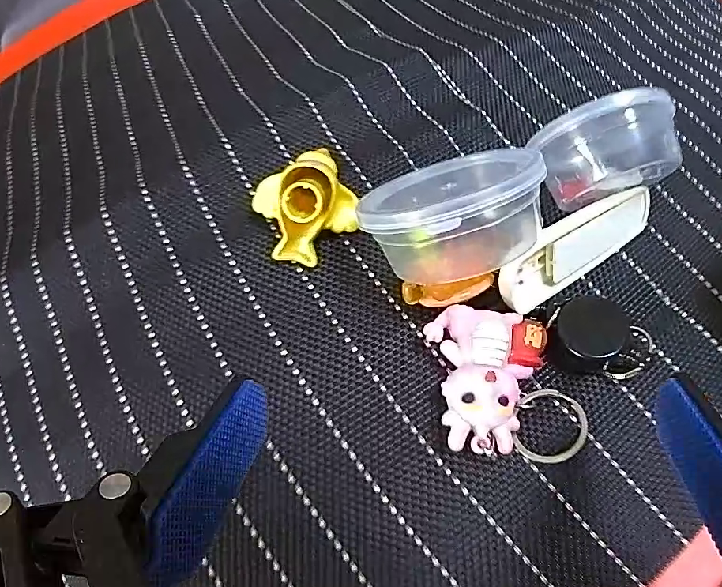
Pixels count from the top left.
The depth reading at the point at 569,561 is 118 millimetres.
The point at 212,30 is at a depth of 255 millimetres.
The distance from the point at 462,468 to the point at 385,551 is 34 millimetres.
